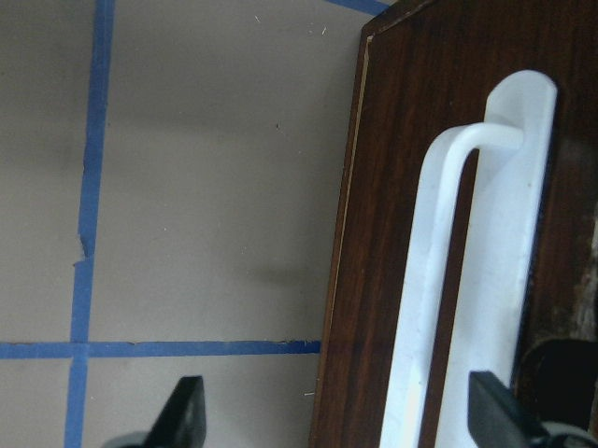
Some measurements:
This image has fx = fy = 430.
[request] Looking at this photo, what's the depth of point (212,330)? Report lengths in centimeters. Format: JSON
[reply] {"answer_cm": 29.1}
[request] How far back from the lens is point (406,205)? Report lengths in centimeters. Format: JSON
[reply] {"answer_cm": 23.2}
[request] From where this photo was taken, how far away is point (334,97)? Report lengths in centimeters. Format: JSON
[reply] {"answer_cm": 30.1}
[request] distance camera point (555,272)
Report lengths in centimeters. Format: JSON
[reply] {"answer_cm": 14.1}
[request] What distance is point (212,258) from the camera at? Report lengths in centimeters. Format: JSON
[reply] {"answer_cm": 28.5}
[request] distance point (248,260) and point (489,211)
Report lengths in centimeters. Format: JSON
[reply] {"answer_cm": 17.4}
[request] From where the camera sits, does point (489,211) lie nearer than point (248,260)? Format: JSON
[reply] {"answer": true}
